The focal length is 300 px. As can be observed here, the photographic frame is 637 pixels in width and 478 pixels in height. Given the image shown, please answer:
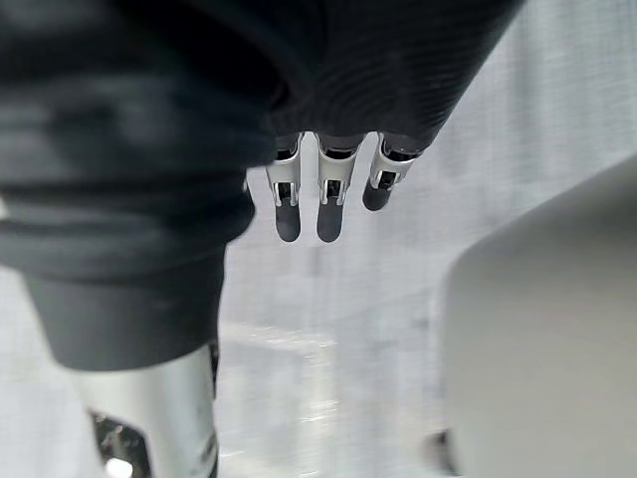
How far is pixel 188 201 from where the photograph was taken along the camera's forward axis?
51 millimetres

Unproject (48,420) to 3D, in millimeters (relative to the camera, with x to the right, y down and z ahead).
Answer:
(-721, 467, 815)

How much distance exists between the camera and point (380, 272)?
55.8 centimetres

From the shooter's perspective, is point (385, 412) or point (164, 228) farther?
point (385, 412)

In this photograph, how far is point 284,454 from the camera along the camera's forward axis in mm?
569

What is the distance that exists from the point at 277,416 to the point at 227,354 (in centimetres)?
16.4

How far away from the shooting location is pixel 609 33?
0.490 meters

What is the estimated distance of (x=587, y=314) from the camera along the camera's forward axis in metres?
0.106

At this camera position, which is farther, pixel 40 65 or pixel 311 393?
pixel 311 393

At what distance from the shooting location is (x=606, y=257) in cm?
10.9

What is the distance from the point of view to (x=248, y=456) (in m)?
0.594

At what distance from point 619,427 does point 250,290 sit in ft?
1.983

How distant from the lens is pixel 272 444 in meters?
0.580

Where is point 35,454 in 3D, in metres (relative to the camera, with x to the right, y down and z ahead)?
(-0.767, 0.568, 0.817)

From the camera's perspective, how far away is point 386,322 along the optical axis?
540 millimetres

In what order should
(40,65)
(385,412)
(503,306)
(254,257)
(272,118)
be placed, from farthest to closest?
1. (254,257)
2. (385,412)
3. (503,306)
4. (272,118)
5. (40,65)

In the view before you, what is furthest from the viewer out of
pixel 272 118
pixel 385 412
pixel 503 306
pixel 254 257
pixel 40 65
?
pixel 254 257

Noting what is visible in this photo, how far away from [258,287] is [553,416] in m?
0.572

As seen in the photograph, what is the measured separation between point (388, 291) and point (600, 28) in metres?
0.583

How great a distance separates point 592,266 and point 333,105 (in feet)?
0.376

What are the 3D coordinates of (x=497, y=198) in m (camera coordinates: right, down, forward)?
(0.319, -0.090, 0.512)

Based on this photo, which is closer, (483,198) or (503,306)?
(503,306)

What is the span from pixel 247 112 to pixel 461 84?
5.5 centimetres
